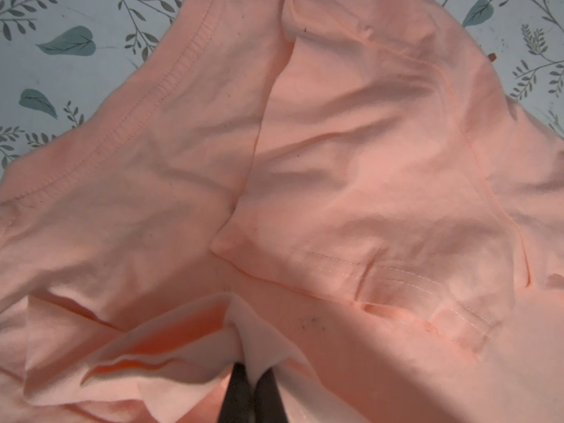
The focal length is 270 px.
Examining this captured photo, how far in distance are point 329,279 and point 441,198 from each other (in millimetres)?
89

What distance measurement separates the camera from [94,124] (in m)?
0.146

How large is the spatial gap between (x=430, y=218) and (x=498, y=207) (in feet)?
0.176

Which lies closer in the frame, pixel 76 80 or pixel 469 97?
pixel 76 80

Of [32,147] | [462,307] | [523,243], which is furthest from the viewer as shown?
[523,243]

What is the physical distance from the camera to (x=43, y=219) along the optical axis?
13.3cm

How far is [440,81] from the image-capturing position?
182 millimetres

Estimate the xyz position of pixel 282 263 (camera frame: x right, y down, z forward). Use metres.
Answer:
(-0.001, 0.030, 0.164)

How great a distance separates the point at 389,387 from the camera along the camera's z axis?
170mm

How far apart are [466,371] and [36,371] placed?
25.1 centimetres

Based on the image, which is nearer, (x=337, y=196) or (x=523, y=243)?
(x=337, y=196)

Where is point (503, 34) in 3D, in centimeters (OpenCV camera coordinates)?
(16.3, -12.3, 22.7)

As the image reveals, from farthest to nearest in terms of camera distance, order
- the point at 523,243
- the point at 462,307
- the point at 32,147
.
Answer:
the point at 523,243 > the point at 462,307 > the point at 32,147

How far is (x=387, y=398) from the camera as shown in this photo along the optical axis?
16.9cm

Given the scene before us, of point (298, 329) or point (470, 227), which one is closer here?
point (298, 329)

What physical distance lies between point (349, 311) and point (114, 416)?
144 mm

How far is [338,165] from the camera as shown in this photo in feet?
0.556

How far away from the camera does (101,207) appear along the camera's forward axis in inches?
5.63

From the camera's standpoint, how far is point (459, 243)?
177 mm

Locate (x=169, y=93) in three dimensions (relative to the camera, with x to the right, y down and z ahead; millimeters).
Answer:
(-70, -68, 161)

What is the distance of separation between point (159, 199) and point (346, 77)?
0.137 meters

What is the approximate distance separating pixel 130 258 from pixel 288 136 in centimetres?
11.5

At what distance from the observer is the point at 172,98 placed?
6.34 inches
